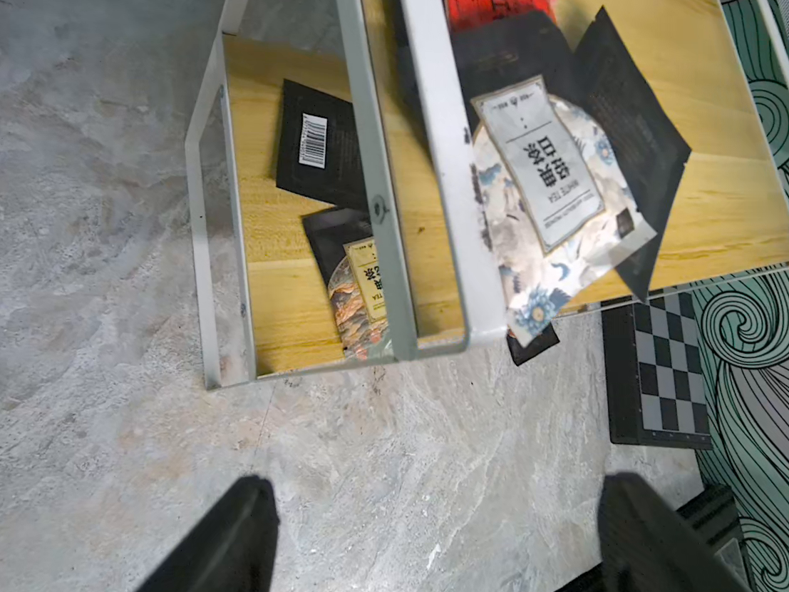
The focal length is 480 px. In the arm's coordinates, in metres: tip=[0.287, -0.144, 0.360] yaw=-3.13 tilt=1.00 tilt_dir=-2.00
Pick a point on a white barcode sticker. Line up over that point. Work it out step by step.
White barcode sticker: at (312, 123)
Where the gripper would land: (180, 456)
Gap right in the image ≈ 0.021 m
Gap up in the image ≈ 0.190 m
Image right, in the arm's axes = (cos(yaw), sin(yaw)) = (cos(-3.13), sin(-3.13)) = (-1.000, -0.012)
Image up, in the arm's axes = (-sin(yaw), cos(yaw)) = (0.012, -1.000)
Move = gap right · image right + gap up · image up = 0.021 · (-1.000, -0.012) + 0.190 · (0.012, -1.000) = (-0.019, -0.190) m
Target = tip + move = (0.287, -0.144) + (-0.019, -0.190) = (0.268, -0.334) m
Length of the move = √((-0.019)² + (-0.190)²) = 0.191 m
Already lined up (within 0.02 m)? 0.191 ≥ 0.02, so no
